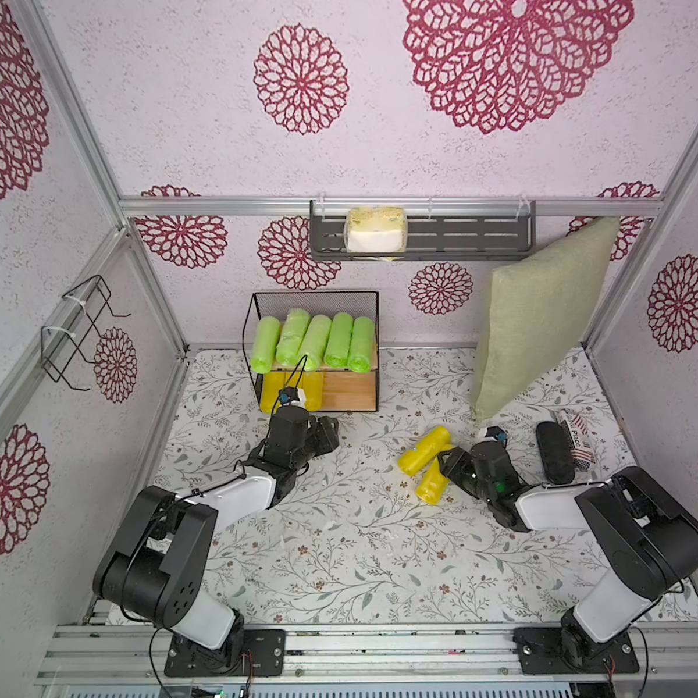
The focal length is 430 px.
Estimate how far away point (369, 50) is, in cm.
75.0
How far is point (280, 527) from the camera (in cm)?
90.5
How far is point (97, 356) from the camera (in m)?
0.905
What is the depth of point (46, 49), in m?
0.724
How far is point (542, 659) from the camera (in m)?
0.746
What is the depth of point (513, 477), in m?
0.765
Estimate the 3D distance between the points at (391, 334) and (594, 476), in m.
0.637
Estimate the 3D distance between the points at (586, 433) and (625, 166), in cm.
58.6
